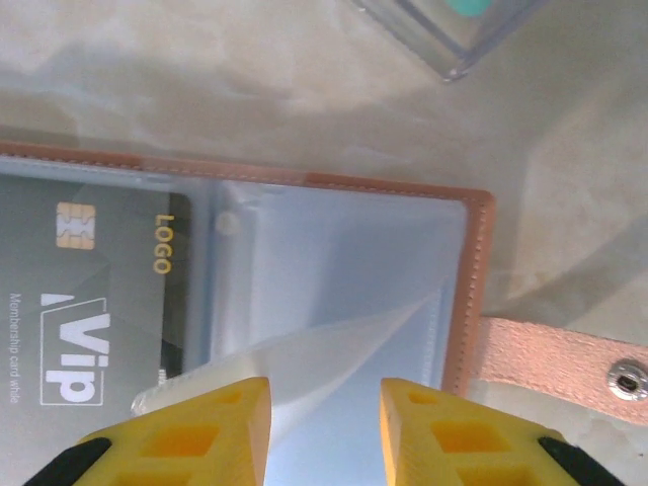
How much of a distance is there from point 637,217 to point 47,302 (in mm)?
183

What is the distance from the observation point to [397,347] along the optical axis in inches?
4.79

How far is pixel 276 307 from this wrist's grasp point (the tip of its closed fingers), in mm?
29

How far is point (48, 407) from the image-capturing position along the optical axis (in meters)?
0.102

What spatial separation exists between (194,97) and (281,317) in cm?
6.4

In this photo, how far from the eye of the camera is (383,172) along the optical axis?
4.66 inches

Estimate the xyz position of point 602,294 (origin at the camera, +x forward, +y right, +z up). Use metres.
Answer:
(0.138, 0.098, -0.016)

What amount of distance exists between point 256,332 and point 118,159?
5.9 cm

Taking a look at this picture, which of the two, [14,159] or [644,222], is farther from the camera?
[644,222]

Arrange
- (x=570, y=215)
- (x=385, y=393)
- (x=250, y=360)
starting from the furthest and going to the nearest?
(x=570, y=215)
(x=250, y=360)
(x=385, y=393)

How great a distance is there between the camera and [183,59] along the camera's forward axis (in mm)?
104

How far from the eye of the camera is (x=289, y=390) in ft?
0.372

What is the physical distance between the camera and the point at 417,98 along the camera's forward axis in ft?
0.383

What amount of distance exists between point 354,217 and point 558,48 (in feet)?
0.273

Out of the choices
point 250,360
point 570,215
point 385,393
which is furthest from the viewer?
point 570,215

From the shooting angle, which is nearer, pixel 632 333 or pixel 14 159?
pixel 14 159

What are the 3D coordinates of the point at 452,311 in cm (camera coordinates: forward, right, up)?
(12.6, 4.0, -2.0)

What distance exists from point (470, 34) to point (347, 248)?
6.8cm

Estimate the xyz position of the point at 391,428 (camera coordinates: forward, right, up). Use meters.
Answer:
(0.081, 0.014, -0.037)

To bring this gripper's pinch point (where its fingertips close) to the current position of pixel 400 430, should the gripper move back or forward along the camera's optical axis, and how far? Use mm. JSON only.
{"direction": "back", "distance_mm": 21}

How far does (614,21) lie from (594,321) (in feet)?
0.323

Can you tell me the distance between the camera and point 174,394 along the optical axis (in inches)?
4.16

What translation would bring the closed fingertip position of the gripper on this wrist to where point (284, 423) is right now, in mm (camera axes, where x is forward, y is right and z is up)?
(23, -12, -17)

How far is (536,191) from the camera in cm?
12.8

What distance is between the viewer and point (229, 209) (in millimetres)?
109

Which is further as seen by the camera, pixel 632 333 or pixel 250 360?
pixel 632 333

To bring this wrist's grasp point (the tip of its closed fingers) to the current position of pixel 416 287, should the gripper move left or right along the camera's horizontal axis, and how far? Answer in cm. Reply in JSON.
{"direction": "right", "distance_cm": 2.7}
